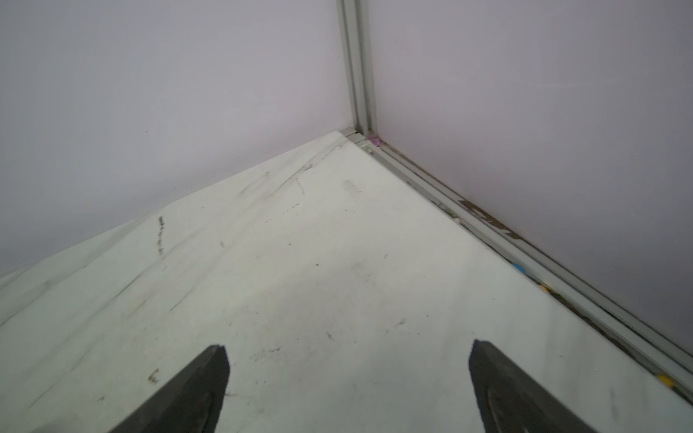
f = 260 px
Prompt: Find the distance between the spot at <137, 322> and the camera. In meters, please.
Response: Roughly 0.231 meters.

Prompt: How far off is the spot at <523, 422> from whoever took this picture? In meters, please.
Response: It's 0.070 meters away.

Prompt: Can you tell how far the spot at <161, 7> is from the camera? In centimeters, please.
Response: I'd estimate 26.3 centimeters.

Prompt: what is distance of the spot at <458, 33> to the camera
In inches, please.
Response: About 9.1 inches from the camera.

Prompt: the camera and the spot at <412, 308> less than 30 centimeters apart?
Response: yep

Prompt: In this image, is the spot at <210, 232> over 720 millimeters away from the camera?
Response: nope

